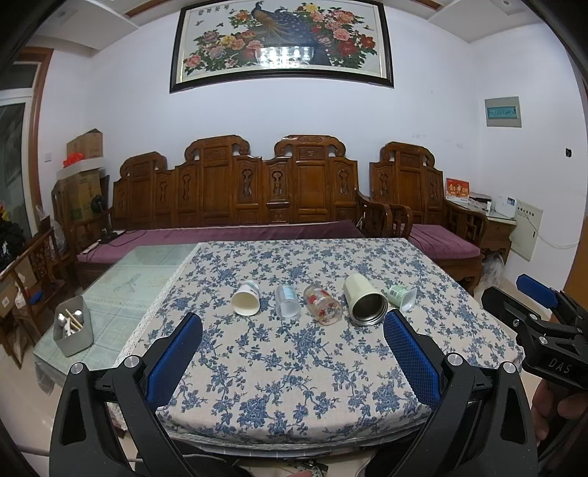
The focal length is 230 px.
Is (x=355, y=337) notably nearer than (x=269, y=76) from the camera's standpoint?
Yes

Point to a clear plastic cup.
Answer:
[287, 301]

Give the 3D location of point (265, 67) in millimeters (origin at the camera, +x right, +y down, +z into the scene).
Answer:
(-218, -1393, 1299)

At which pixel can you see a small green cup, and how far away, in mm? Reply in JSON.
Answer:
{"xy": [402, 295], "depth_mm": 516}

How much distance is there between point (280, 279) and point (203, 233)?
97.7 cm

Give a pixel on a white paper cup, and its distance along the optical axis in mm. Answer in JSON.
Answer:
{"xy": [246, 298], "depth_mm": 528}

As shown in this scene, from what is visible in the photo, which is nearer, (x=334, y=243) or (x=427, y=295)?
(x=427, y=295)

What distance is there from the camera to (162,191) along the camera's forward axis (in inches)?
61.71

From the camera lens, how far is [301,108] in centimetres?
144.7

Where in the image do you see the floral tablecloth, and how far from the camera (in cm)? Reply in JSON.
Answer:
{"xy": [294, 367], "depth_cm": 39.4}

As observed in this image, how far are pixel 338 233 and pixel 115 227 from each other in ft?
6.294

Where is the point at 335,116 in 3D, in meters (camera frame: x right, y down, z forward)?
(0.317, -1.001, 1.472)

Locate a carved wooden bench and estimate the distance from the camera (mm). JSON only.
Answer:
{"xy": [239, 198], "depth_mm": 1597}

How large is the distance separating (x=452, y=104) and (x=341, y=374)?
230.7cm

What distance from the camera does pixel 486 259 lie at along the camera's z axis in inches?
53.30

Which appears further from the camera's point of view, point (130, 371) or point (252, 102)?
point (252, 102)

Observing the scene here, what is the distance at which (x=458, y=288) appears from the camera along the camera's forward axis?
0.603m

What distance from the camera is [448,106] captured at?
4.512 feet

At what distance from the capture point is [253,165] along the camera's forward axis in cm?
155.9

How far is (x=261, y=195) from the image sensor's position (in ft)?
5.245

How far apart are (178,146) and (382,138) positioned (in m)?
1.620

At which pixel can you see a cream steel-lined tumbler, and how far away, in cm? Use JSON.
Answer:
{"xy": [363, 304], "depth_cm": 50.3}

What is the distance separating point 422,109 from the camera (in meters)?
1.410
